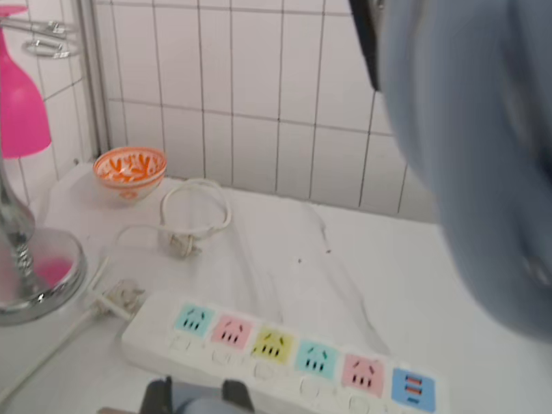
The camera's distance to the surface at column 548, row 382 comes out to 51.2 cm.
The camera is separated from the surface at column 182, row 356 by 45.0 cm.
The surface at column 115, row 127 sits 82.6 cm from the camera.
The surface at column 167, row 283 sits 56.4 cm from the camera.
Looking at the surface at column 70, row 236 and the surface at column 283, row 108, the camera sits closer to the surface at column 70, row 236.
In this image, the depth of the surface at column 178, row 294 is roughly 55.2 cm.
